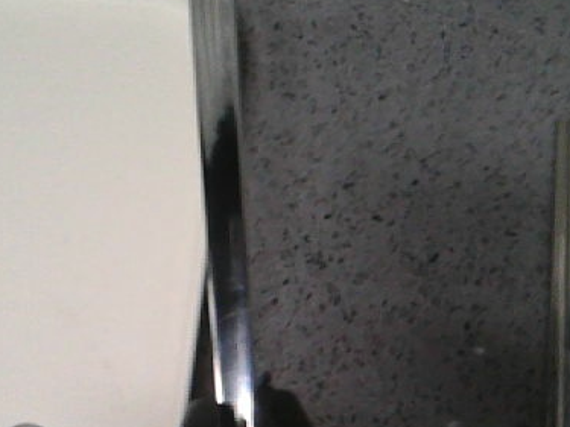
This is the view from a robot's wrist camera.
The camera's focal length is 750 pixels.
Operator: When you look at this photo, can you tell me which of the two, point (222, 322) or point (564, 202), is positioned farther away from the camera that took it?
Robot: point (564, 202)
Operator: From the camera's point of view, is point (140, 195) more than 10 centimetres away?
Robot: Yep
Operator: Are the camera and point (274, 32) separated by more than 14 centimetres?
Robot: Yep
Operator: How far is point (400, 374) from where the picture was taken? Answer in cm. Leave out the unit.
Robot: 23.0
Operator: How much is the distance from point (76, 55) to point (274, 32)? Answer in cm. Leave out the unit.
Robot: 6.9
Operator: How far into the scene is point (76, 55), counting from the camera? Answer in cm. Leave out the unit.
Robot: 26.1
